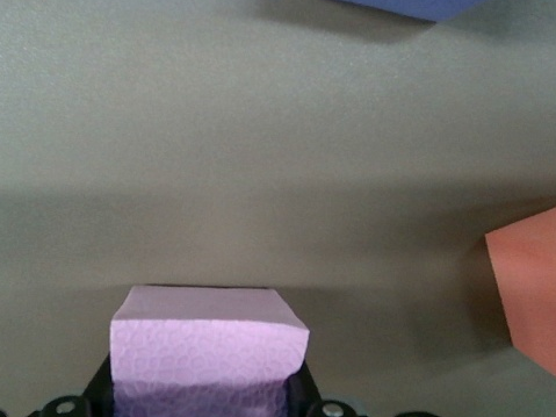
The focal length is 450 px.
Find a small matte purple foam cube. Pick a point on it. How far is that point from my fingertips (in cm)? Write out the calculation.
Where the fingertips would meet: at (207, 382), depth: about 16.4 cm
Small matte purple foam cube: at (204, 358), depth: about 12.8 cm
Forward = object depth - fingertip depth = 12.8 - 16.4 = -3.6 cm
Right of the fingertips: about 0.2 cm
Down from the fingertips: about -2.1 cm
Straight-line distance = sqrt(forward^2 + right^2 + down^2) = sqrt((-3.6)^2 + 0.2^2 + (-2.1)^2) = 4.2 cm
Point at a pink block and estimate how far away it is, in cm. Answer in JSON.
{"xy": [546, 256], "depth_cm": 16.5}
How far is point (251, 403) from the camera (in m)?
0.130
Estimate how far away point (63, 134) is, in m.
0.180
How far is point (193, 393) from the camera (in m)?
0.128
